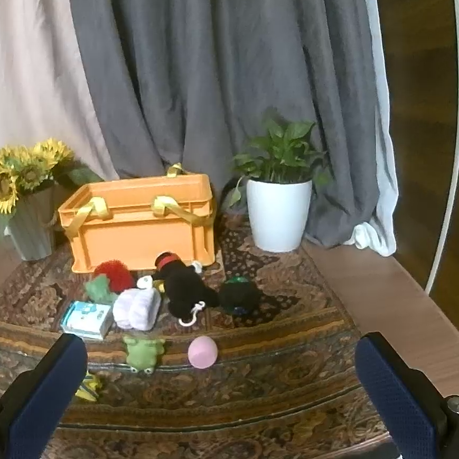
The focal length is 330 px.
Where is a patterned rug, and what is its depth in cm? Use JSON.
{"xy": [279, 421], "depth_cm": 32.0}
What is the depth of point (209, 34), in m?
0.596
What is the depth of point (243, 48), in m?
0.651
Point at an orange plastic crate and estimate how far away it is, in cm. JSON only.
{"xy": [129, 221], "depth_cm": 57.5}
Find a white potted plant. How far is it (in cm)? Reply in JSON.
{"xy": [282, 166], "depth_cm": 62.2}
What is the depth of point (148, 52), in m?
0.629
